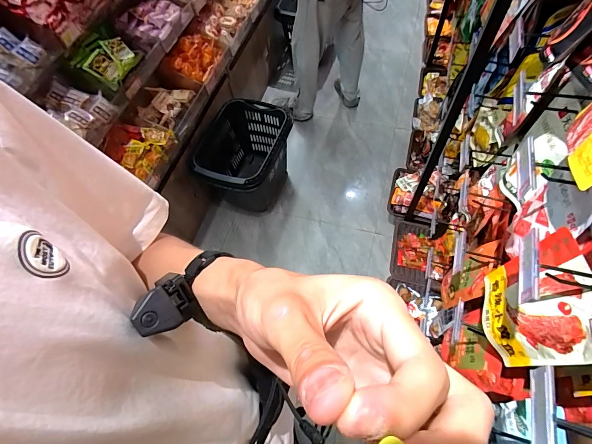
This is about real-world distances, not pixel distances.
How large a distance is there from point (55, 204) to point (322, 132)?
2.097 m

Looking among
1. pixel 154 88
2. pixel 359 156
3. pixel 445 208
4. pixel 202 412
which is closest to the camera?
pixel 202 412

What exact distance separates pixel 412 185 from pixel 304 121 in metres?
0.912

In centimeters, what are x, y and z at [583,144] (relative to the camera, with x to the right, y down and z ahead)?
(40.1, -10.8, 44.5)

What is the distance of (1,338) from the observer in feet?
0.552

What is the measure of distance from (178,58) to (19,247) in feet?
5.120

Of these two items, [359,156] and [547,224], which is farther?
[359,156]

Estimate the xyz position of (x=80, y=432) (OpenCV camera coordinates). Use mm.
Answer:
(-122, 119, 191)

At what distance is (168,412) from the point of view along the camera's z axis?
262mm

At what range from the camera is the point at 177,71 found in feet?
4.928

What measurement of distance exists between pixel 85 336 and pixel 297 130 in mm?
2142

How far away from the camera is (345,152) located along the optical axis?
214.4cm

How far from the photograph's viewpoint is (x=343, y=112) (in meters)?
2.297

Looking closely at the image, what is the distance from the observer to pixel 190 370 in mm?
327

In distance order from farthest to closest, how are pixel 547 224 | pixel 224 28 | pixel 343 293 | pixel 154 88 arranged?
pixel 224 28
pixel 154 88
pixel 547 224
pixel 343 293

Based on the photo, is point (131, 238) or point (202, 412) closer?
point (202, 412)

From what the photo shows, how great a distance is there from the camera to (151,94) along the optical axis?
1507 millimetres

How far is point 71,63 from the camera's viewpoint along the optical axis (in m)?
1.209

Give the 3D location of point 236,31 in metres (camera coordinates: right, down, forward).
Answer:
(-0.306, -0.986, 1.676)

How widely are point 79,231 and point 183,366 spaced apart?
154 mm

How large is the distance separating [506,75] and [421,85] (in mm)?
1171

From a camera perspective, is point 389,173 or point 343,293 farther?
point 389,173

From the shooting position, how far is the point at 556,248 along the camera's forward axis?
51.5 centimetres
